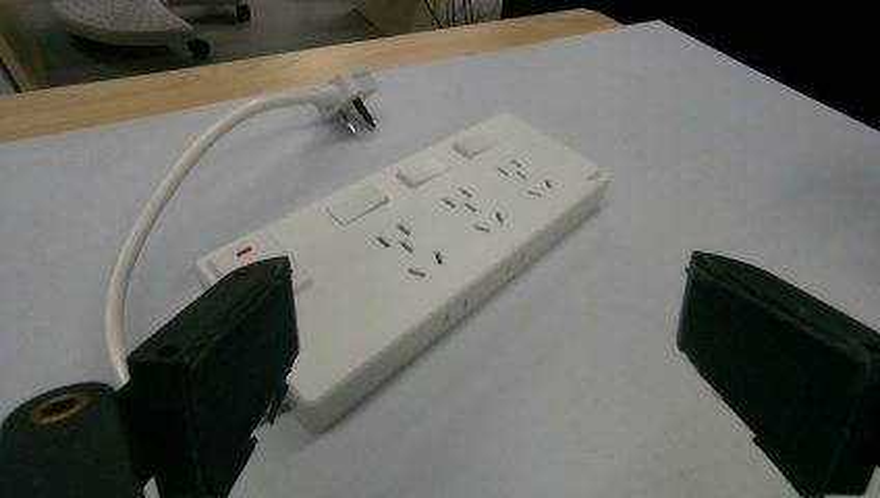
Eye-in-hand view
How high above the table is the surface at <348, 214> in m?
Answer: 0.026 meters
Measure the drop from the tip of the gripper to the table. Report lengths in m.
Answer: 0.094 meters
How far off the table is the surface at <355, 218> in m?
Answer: 0.026 meters
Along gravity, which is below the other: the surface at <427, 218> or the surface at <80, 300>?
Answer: the surface at <80, 300>
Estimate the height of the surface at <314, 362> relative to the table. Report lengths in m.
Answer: 0.025 meters
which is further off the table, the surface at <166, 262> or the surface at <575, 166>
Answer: the surface at <575, 166>
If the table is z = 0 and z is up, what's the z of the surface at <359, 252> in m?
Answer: 0.025 meters
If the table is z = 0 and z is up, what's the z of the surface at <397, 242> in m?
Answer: 0.025 meters
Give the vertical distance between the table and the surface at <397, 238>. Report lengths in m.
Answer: 0.026 meters
